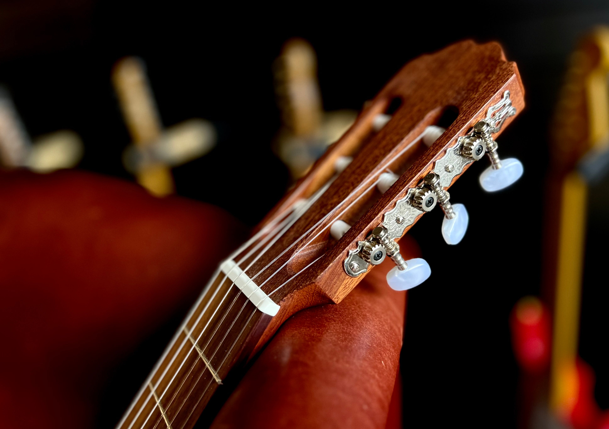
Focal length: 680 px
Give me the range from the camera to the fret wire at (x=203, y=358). 14.9 inches
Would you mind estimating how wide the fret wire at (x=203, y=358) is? 0.1 inches
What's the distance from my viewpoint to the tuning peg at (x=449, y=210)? 13.5 inches
